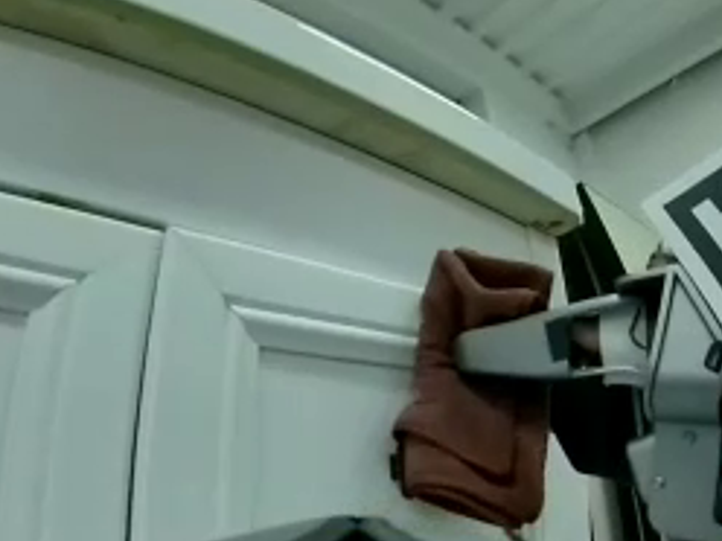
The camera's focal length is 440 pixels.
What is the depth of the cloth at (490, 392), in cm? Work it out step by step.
Real size: about 7.1 cm
Endpoints: (412, 385), (545, 397)
Apparent size = sqrt((545 - 412)^2 + (397 - 385)^2) = 134 px
Distance = focal length * real size / apparent size = 440 * 7.1 / 134 = 23.3 cm
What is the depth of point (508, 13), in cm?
221.1
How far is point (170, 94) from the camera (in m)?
0.22
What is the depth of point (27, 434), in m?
0.14
